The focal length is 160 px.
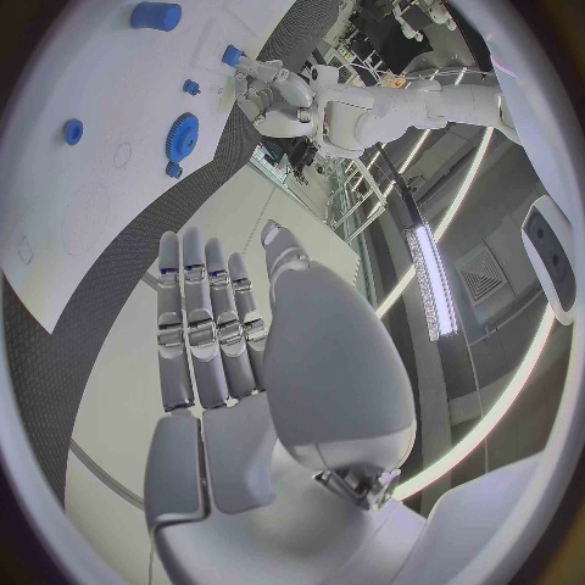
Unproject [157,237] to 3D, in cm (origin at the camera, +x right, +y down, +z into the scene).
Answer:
(-26.0, -8.8, 26.4)

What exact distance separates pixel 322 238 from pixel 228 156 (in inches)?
37.78

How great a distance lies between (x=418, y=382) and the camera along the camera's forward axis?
58.03 inches

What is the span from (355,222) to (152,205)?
297.8 cm

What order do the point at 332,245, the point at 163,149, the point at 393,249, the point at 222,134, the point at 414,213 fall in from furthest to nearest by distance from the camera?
the point at 393,249, the point at 332,245, the point at 414,213, the point at 222,134, the point at 163,149

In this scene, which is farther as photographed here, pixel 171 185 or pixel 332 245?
pixel 332 245

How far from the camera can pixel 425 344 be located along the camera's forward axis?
1471 millimetres

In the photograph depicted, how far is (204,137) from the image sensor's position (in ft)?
0.73

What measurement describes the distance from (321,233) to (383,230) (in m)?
1.81

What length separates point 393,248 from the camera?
218.8 cm

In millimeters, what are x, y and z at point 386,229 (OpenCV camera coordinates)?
(1646, -815, 2334)

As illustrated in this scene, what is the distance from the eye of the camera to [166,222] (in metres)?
0.27

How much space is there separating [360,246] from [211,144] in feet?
8.75

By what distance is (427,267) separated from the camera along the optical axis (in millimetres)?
494

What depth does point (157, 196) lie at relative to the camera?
197mm

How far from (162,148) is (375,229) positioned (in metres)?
3.00

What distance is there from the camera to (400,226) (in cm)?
213.6

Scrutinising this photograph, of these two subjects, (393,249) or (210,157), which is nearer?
(210,157)

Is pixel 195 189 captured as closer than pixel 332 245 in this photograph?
Yes

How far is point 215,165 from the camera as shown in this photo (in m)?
0.35

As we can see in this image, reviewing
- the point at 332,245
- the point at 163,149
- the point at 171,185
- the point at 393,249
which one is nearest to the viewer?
the point at 163,149

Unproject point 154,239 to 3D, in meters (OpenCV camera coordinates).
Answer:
(-0.260, -0.082, 0.254)

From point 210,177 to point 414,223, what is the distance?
75.3cm
